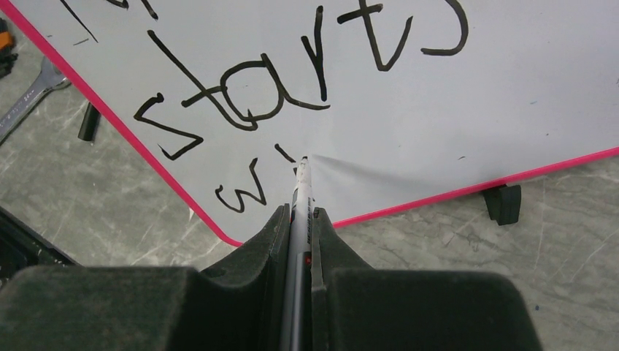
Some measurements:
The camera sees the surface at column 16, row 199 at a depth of 364 mm.
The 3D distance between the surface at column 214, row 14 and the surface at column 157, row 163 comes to 102 mm.
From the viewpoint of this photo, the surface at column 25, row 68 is 380 mm away.
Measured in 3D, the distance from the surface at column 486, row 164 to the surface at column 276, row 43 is 154 mm.
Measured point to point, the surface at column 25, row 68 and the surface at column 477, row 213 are 519 mm apart.
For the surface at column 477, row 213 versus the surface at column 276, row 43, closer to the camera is the surface at column 276, row 43.
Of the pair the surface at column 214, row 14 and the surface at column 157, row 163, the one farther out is the surface at column 157, row 163.
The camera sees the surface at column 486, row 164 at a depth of 208 mm.
